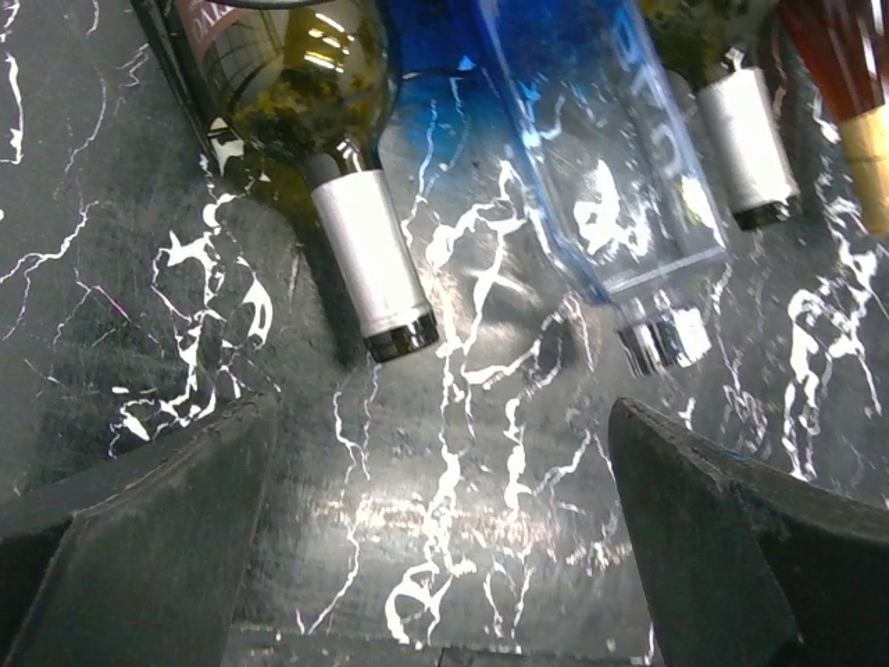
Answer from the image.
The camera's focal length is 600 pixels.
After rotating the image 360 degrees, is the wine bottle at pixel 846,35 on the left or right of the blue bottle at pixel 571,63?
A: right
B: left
A
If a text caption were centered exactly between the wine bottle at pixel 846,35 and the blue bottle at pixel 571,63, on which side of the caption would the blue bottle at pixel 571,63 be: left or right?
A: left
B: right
A
